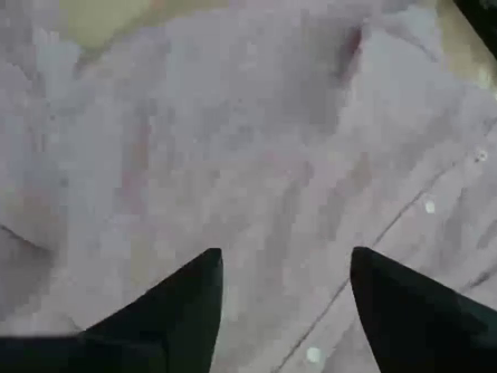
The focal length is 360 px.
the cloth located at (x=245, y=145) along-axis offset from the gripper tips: 8.3 in.
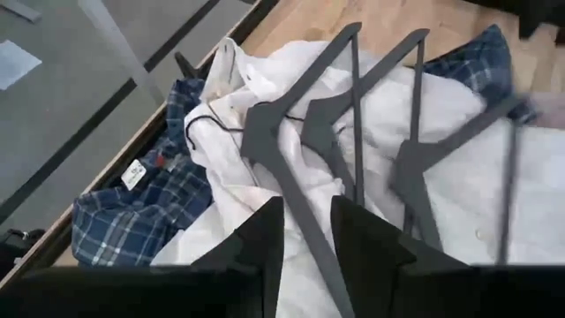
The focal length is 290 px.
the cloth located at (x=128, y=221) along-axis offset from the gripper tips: 8.9 in.
